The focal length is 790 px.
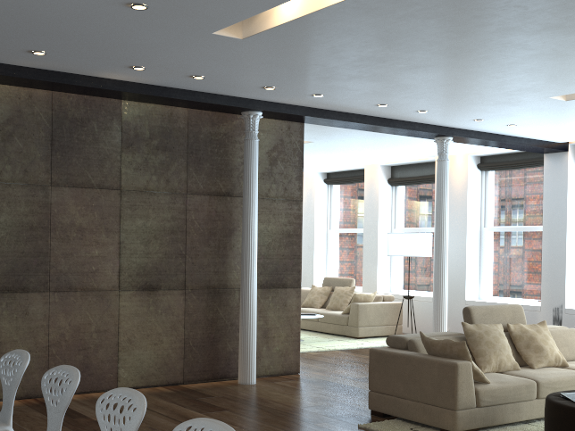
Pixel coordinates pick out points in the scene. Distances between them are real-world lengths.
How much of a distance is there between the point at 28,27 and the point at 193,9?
1.30 meters

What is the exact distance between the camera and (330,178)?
1607 centimetres

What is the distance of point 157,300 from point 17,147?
2.06 metres

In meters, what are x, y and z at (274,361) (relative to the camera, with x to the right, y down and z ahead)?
(-0.15, 1.66, 8.89)

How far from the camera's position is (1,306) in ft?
23.2

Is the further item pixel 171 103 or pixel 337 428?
pixel 171 103

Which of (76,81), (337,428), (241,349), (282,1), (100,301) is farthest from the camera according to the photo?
(241,349)

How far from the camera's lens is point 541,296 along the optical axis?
11.7 meters

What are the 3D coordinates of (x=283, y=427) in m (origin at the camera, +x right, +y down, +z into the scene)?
(-0.03, 1.72, 6.33)

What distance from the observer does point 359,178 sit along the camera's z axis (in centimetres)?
1531

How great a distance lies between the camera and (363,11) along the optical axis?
5236 mm

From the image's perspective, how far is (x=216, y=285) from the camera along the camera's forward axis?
8.46 m

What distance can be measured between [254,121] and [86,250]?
2261 mm

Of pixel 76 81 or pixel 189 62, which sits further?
pixel 76 81

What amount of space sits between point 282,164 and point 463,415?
12.5ft

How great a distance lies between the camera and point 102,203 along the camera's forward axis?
7.70 m

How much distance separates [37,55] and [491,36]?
11.7ft

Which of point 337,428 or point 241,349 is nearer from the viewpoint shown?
point 337,428

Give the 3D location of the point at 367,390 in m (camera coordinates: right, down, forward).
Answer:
(0.82, 1.81, 8.16)

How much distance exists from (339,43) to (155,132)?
2707 millimetres

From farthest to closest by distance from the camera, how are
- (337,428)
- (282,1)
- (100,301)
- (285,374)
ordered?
(285,374), (100,301), (337,428), (282,1)

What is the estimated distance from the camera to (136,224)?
791 centimetres

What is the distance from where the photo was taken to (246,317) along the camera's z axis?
328 inches
